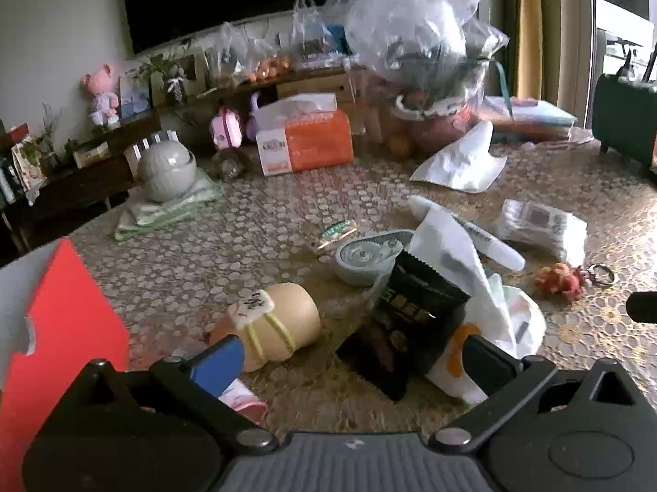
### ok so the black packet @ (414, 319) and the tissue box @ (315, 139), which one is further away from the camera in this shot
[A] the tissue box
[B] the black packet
[A] the tissue box

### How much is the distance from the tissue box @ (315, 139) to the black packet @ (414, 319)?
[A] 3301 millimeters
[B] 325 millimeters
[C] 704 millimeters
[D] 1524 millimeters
[B] 325 millimeters

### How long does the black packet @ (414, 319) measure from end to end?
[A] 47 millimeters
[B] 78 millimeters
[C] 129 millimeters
[B] 78 millimeters

